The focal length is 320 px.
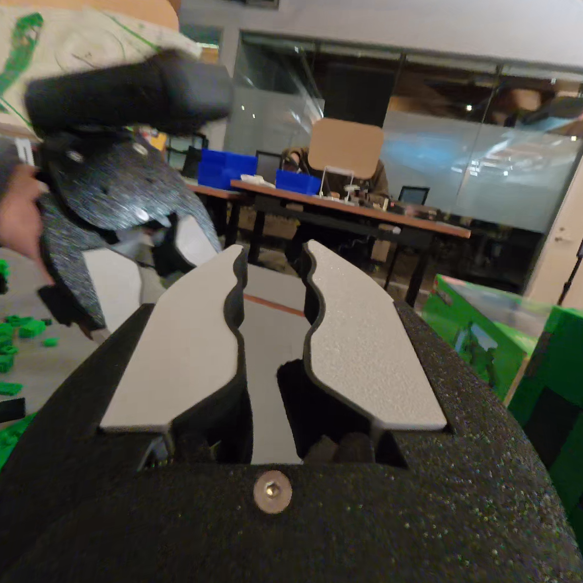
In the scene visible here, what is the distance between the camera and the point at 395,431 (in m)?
0.065

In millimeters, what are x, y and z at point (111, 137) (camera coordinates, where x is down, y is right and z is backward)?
(-89, -104, -173)

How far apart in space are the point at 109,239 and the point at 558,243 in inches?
168.57

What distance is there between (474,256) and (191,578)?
412.9 cm

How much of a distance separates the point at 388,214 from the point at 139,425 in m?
1.632

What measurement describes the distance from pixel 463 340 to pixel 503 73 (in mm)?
3952

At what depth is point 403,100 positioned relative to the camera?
331.0 centimetres

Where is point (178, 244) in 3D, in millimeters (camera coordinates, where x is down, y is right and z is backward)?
(-32, -75, -205)

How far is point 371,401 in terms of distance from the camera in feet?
0.229

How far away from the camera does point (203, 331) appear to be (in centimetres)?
8.4

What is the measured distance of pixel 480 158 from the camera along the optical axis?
130.53 inches

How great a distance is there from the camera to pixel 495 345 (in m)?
0.306

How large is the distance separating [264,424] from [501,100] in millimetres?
4095

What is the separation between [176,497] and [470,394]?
61 mm

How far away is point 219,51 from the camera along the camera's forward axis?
348.5 centimetres

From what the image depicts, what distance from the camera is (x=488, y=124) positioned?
3.218 meters

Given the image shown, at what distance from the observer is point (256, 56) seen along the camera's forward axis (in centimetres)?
355.2

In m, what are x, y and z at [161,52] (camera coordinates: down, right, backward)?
(-0.090, -0.049, -0.111)
